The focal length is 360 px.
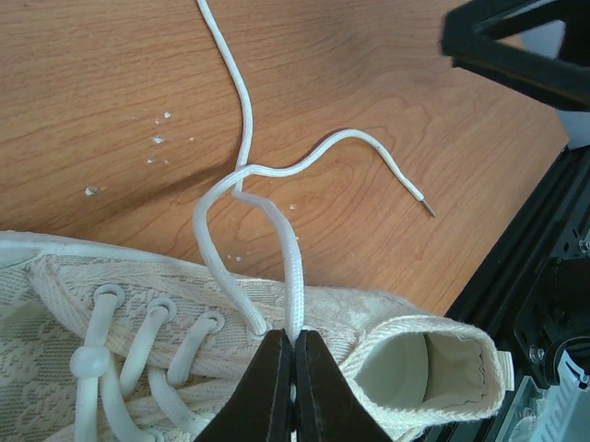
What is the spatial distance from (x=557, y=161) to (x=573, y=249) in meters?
0.137

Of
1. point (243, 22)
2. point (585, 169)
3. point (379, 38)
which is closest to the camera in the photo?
point (243, 22)

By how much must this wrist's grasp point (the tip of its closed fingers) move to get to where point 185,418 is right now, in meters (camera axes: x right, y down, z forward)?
(-0.029, 0.018, 0.000)

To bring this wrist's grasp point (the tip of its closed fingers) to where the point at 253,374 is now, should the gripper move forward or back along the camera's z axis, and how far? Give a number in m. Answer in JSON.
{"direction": "back", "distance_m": 0.025}

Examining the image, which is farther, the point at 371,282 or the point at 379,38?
the point at 379,38

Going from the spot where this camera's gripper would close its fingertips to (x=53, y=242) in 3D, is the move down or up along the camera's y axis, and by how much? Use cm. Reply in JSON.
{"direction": "up", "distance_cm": 2.7}

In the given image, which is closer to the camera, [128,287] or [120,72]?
[128,287]

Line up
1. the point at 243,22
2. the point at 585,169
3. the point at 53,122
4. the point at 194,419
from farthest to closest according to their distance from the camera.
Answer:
the point at 585,169
the point at 243,22
the point at 53,122
the point at 194,419

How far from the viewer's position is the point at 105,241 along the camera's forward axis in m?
0.158

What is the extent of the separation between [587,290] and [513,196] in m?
0.109

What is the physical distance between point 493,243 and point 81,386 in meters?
0.339

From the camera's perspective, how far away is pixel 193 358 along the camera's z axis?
0.105m

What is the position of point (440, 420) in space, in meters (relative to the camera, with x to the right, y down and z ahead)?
(0.053, 0.070, 0.127)

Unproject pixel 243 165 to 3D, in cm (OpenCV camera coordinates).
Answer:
(-2.7, -3.2, 20.2)

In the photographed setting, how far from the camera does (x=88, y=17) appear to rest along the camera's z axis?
17.5 cm

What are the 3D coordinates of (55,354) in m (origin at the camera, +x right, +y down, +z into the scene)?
(-0.083, 0.046, 0.125)

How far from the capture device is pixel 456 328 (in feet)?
0.443

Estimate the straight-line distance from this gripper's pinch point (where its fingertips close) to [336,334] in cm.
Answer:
2.4

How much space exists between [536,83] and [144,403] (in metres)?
0.185

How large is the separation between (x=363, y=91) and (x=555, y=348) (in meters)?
0.281

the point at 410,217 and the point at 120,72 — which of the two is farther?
the point at 410,217

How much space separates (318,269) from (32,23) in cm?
18.7

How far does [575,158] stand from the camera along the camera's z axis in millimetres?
509

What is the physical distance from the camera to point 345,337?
0.378 ft

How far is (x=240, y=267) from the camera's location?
0.190 meters

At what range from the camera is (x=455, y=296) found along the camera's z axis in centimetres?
28.3

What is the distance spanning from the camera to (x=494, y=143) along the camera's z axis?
1.223 ft
